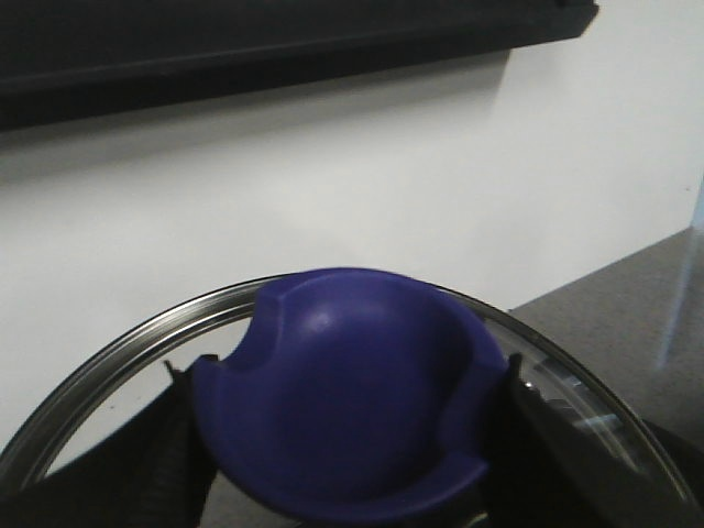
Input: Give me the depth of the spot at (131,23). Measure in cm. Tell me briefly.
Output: The camera sees the spot at (131,23) at a depth of 26.5 centimeters.
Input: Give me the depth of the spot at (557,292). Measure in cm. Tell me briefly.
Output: The camera sees the spot at (557,292) at a depth of 64.8 centimeters.
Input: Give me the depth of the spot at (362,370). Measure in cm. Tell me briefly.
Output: The camera sees the spot at (362,370) at a depth of 11.5 centimeters.
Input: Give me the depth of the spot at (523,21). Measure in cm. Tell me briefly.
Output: The camera sees the spot at (523,21) at a depth of 36.9 centimeters.
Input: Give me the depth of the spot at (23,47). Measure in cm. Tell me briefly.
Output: The camera sees the spot at (23,47) at a depth of 23.9 centimeters.
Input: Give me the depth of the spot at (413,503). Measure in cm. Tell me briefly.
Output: The camera sees the spot at (413,503) at a depth of 8.5 centimeters.
